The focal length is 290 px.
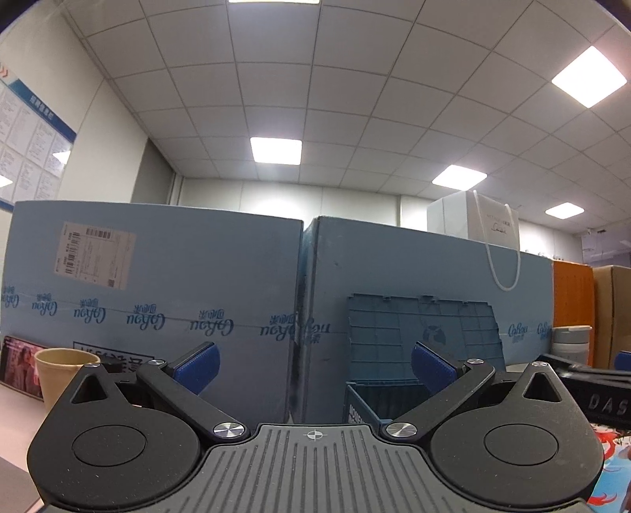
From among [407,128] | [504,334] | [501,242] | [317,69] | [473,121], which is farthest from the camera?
[407,128]

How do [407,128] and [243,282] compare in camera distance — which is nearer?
[243,282]

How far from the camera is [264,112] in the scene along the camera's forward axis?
2482 mm

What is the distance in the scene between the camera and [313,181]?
4060 mm

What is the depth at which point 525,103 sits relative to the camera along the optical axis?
5.656 ft

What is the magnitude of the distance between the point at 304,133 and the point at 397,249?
9.406 ft

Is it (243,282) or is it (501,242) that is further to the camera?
(501,242)

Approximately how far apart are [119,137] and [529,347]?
129.46 inches

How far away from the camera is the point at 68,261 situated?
0.29 m

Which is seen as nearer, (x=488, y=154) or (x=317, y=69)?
(x=317, y=69)

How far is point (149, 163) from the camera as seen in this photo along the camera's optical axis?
9.683 ft

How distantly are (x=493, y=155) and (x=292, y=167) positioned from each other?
8.140 feet

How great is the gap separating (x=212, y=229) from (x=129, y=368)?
207mm

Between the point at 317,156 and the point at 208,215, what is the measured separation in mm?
3272

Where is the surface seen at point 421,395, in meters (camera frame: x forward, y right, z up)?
(0.273, 0.108, -0.126)

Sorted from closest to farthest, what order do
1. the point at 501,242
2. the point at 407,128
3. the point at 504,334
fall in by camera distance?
the point at 504,334
the point at 501,242
the point at 407,128

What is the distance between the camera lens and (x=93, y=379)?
0.239ft

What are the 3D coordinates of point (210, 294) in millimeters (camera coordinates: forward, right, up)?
(334, -126, -26)

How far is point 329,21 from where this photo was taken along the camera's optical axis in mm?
1375

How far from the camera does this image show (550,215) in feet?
12.61

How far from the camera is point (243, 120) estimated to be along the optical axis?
2630 millimetres

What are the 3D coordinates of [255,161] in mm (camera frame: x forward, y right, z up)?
(3524, -781, 1422)

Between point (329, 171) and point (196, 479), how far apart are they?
389.1 cm
